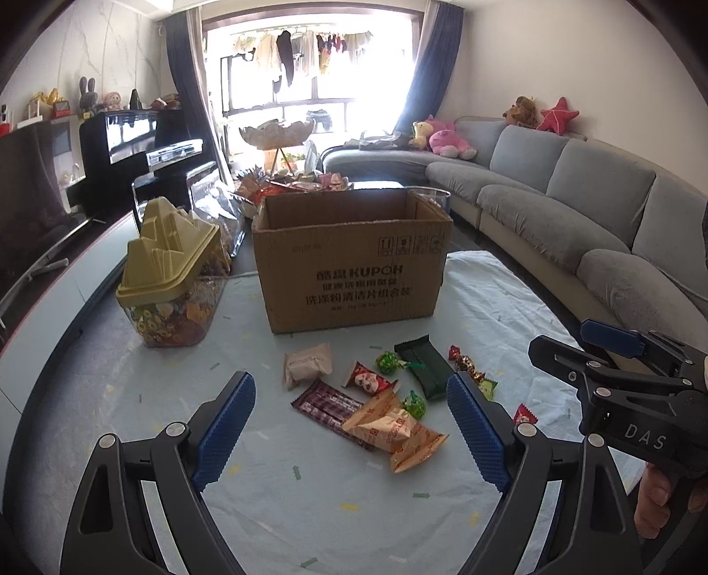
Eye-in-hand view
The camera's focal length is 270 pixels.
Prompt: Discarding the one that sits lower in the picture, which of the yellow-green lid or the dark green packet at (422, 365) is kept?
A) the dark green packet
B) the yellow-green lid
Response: B)

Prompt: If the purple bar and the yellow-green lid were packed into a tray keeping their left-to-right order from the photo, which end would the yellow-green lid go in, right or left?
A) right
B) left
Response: B)

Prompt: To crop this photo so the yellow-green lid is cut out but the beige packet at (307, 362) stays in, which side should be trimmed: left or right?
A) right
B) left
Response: B)

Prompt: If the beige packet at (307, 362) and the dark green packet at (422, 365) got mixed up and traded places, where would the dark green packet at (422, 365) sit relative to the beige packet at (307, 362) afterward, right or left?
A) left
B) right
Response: A)

